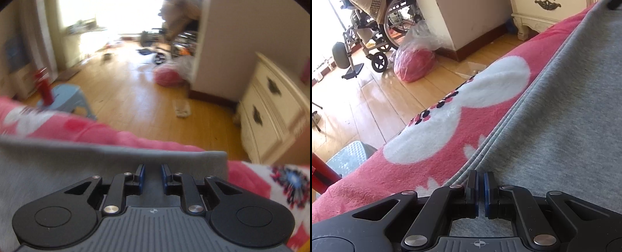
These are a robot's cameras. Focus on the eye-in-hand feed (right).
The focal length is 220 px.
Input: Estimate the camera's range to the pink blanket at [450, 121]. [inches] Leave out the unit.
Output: 8.7
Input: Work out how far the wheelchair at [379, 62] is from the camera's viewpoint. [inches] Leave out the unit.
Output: 60.6
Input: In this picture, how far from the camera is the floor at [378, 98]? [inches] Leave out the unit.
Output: 53.5
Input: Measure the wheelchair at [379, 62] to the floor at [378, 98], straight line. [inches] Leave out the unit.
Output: 14.2
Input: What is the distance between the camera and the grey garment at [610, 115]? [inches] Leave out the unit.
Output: 6.2
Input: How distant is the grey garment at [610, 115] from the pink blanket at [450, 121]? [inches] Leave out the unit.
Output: 6.0
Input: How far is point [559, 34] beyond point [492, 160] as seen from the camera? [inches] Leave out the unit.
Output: 4.5
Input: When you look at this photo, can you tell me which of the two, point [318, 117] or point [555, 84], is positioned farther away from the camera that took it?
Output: point [318, 117]
